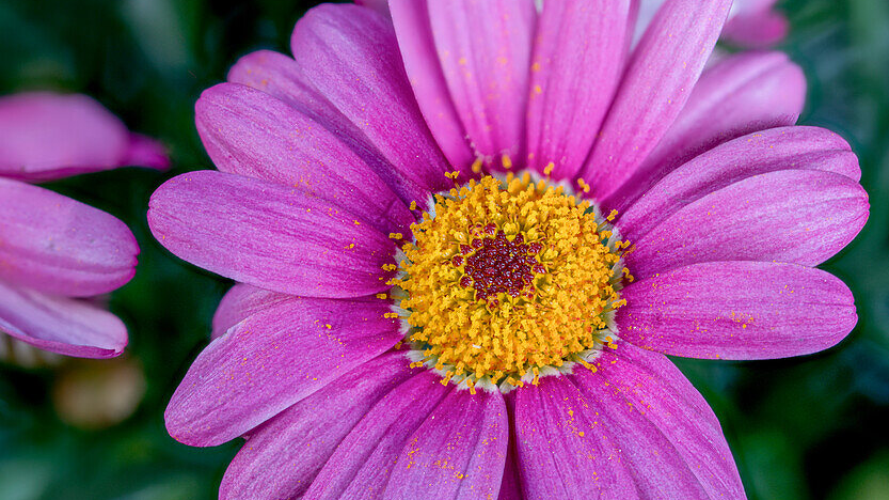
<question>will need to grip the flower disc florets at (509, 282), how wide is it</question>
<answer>~1.6 cm</answer>
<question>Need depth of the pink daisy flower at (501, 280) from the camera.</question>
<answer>~11.9 cm</answer>
